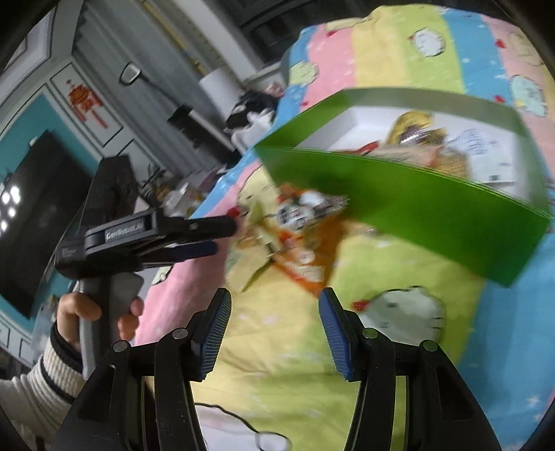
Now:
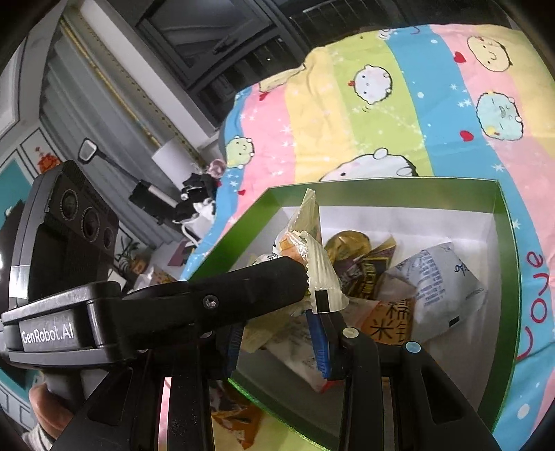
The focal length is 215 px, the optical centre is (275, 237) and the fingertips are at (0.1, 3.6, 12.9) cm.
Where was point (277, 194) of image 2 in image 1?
[349, 95]
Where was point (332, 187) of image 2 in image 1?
[397, 93]
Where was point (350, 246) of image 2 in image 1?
[418, 120]
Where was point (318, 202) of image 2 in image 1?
[384, 103]
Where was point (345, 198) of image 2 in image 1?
[406, 102]
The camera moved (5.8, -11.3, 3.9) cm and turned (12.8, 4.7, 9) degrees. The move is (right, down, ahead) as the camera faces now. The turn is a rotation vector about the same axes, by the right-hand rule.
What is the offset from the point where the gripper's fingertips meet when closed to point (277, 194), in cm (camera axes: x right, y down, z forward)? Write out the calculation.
Same point in image 1: (349, 95)
Lens distortion: too large to triangulate
Depth ≈ 28.3 cm
Right of the camera = (x − centre x) × depth / focal length = (277 − 275) × 28.3 / 215 = 0.3 cm
Down from the camera = (y − centre y) × depth / focal length = (194 − 237) × 28.3 / 215 = -5.7 cm
Offset = (right, down, depth) − fingertips = (0.3, -5.7, 28.3) − (0.1, 3.6, 12.9) = (0.2, -9.3, 15.4) cm
Between the fingers? no
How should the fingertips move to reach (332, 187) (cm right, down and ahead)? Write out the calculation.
Same point in image 1: (397, 93)
Lens distortion: too large to triangulate
Depth ≈ 22.0 cm
Right of the camera ≈ 6.1 cm
Down from the camera ≈ -5.4 cm
Offset = (right, down, depth) − fingertips = (6.1, -5.4, 22.0) − (0.1, 3.6, 12.9) = (6.0, -9.0, 9.1) cm
Between the fingers? no
